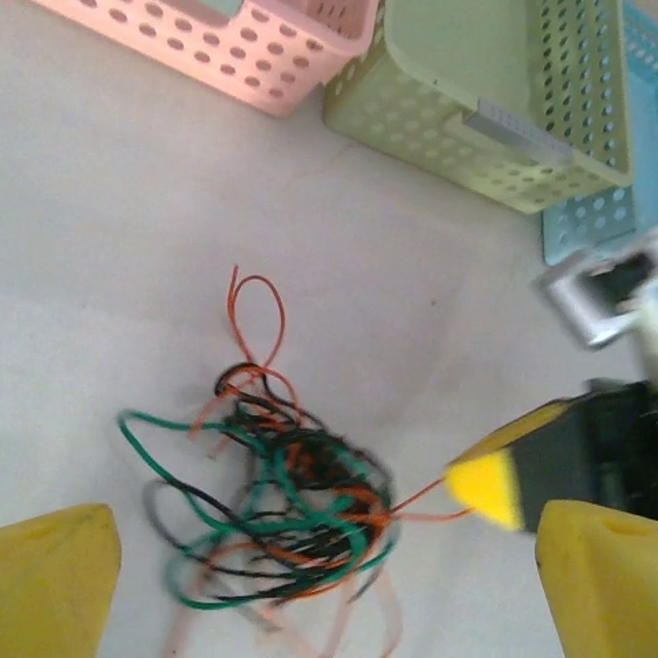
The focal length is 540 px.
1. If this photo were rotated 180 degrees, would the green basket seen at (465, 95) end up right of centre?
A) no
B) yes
A
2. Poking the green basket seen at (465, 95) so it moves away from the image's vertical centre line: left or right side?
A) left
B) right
A
